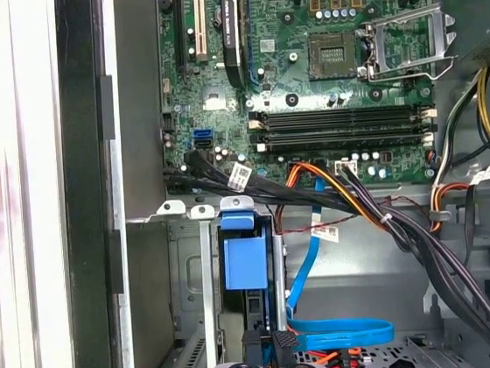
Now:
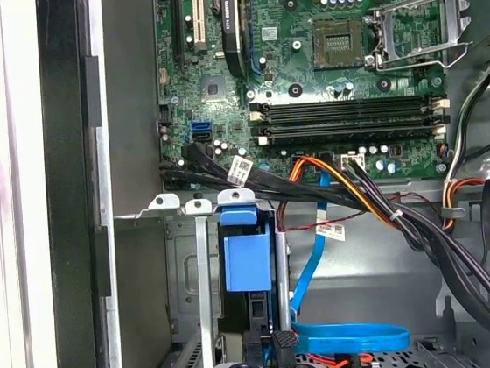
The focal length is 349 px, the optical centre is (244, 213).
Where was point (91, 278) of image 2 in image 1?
[105, 277]
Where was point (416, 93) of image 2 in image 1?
[406, 102]
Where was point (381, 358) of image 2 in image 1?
[373, 353]
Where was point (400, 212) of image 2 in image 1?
[389, 215]
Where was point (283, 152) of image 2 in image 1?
[281, 159]
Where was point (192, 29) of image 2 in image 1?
[194, 41]
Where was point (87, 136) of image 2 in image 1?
[102, 148]
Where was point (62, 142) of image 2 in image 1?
[79, 154]
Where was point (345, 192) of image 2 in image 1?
[338, 196]
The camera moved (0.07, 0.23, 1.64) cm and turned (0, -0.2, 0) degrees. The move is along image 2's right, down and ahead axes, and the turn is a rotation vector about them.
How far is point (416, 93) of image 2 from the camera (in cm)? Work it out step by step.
In image 1: (406, 102)
Lens distortion: small
Corrected for the turn = (406, 102) rotated by (0, 0.2, 0) degrees = (407, 102)
Shift in x = 407 - 416 = -9 px, too small to triangulate
Estimated depth ~ 29.3 cm
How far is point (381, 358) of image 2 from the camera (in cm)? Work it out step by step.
In image 1: (373, 353)
Lens distortion: small
Corrected for the turn = (373, 353) rotated by (0, 0.2, 0) degrees = (374, 353)
Shift in x = 374 - 381 = -7 px, too small to triangulate
Estimated depth ~ 29.1 cm
